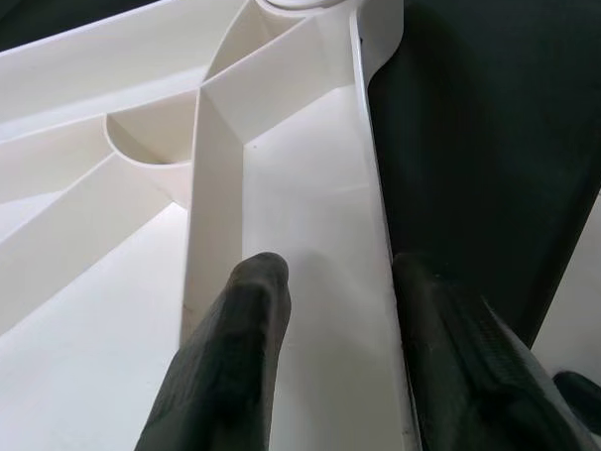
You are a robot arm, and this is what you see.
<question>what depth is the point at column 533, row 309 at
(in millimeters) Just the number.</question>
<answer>110</answer>
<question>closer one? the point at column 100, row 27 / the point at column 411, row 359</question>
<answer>point at column 411, row 359</answer>
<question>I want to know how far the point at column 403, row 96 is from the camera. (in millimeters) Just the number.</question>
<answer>165</answer>
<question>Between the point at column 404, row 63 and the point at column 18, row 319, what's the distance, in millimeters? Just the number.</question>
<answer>203</answer>
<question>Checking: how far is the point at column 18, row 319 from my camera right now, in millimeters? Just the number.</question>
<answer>180</answer>
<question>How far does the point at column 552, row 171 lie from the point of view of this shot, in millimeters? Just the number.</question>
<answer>129</answer>
